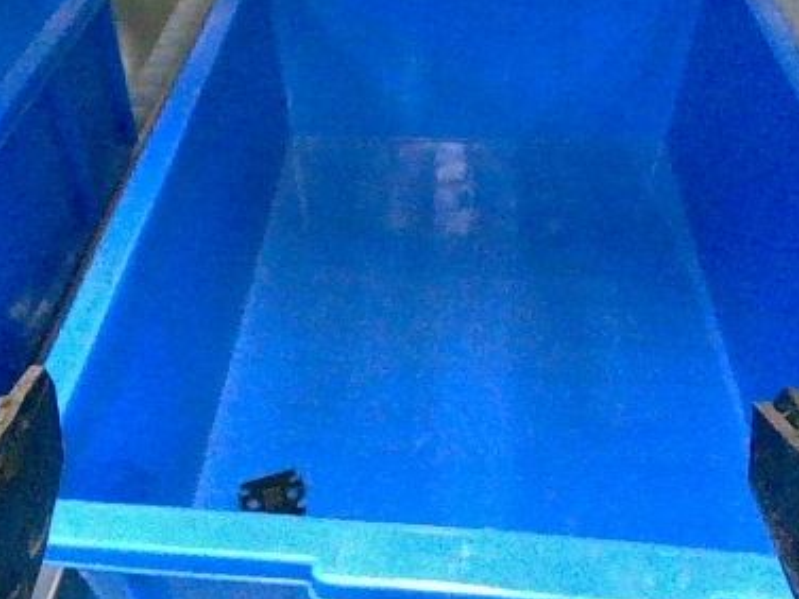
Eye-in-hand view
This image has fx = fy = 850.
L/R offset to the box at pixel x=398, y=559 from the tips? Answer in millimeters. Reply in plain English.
Measured left/right from the fingertips, the box at pixel x=398, y=559 sits 12 mm to the right.
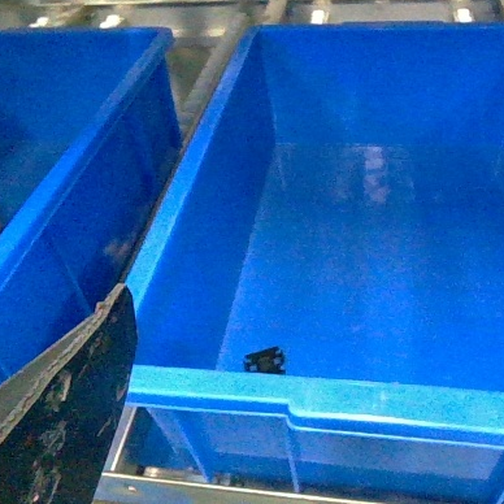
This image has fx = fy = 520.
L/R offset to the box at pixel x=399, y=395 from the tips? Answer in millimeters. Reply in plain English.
Measured left/right from the fingertips, the box at pixel x=399, y=395 sits 42 mm to the right.
